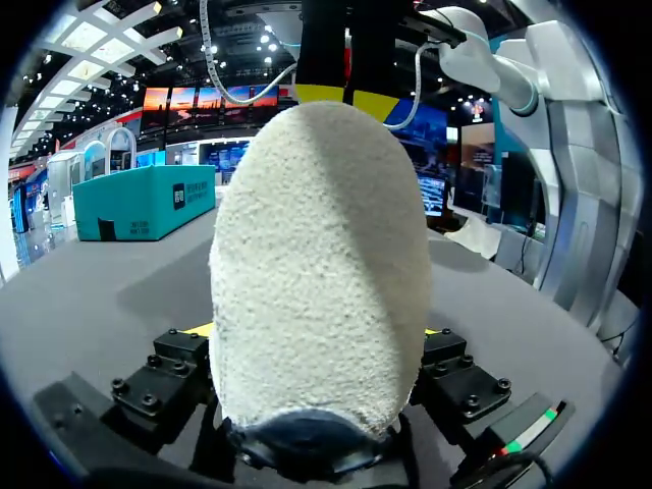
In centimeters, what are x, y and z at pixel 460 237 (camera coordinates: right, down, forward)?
(131.4, -5.6, 169.0)

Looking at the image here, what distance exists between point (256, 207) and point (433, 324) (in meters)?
0.181

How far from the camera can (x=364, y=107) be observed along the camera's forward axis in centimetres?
8.7

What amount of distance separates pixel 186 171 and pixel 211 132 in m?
5.303

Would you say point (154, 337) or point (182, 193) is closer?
point (154, 337)

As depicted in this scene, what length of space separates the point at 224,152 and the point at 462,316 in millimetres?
5605

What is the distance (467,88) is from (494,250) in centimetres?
444.9

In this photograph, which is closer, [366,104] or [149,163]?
[366,104]

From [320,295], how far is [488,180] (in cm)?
273.1

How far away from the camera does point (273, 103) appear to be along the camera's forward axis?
4.548 m

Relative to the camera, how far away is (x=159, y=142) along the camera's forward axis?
13.195 feet

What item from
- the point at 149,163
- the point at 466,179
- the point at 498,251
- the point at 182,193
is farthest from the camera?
the point at 149,163

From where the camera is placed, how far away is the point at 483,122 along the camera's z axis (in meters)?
3.079

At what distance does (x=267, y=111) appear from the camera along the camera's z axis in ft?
15.023

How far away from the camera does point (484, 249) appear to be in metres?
1.504

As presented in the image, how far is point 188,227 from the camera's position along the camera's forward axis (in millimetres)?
417

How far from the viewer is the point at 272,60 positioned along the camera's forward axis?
3.906 meters

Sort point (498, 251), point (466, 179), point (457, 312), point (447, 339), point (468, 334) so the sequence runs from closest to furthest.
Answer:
1. point (447, 339)
2. point (468, 334)
3. point (457, 312)
4. point (498, 251)
5. point (466, 179)

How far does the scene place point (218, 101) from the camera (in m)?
4.157

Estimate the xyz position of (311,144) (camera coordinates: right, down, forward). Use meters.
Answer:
(-0.002, -0.023, 0.047)

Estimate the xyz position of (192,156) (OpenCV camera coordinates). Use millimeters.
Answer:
(-3177, -2188, 4401)

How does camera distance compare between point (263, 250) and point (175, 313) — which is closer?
point (263, 250)

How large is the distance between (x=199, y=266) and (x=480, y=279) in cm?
38.5
